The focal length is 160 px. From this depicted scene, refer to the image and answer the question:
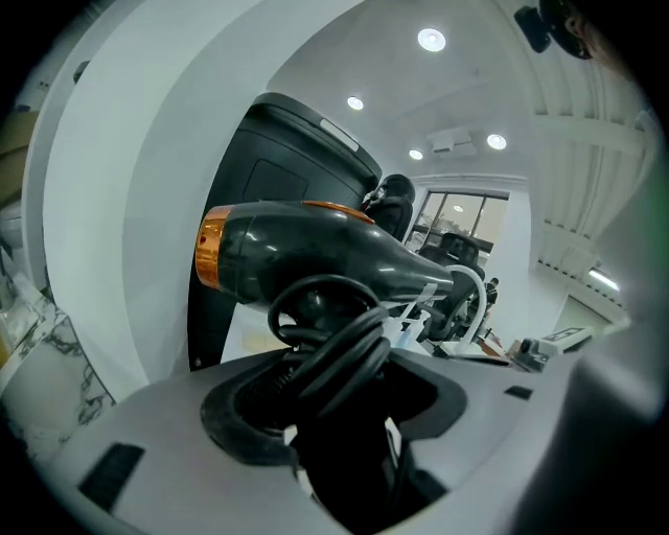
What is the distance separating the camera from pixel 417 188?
5971 mm

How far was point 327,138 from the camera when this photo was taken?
367 mm

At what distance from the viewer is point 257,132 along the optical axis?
32.5 centimetres

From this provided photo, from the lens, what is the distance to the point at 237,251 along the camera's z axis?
0.09m

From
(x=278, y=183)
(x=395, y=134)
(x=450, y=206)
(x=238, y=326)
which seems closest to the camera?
(x=238, y=326)

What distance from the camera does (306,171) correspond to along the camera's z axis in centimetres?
42.3

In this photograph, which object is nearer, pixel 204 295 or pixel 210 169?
pixel 210 169

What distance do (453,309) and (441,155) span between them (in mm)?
6304

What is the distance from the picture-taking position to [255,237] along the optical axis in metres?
0.09

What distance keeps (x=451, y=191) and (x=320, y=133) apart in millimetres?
7293

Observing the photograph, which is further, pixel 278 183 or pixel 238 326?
pixel 278 183

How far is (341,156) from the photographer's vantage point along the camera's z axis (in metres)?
0.43

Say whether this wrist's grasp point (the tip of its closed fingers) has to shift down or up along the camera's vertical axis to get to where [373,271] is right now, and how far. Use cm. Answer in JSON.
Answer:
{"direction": "up", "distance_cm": 5.2}

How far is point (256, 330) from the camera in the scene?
0.33 m

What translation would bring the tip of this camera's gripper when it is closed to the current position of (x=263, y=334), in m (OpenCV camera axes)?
(-0.167, 0.095, 0.215)

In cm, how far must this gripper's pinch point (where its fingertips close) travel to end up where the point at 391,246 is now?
7.8

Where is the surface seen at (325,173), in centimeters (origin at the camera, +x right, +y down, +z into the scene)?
(-2.8, -30.1, 45.2)

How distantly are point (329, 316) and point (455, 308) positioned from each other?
4.524ft

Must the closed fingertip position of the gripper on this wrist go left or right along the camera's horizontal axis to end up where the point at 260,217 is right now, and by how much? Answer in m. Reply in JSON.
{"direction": "left", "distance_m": 0.054}

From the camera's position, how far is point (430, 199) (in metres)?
5.96

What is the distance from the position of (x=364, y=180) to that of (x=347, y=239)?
1.787 ft

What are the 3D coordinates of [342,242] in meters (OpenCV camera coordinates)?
(0.005, -0.017, 0.097)

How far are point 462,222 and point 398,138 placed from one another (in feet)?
12.72

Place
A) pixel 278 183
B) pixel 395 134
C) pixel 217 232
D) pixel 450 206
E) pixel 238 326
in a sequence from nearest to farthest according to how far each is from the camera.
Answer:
pixel 217 232, pixel 238 326, pixel 278 183, pixel 395 134, pixel 450 206

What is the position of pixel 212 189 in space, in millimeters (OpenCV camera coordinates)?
(-332, -218, 341)

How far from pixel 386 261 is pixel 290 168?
17.26 inches

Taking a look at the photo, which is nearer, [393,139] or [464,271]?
[464,271]
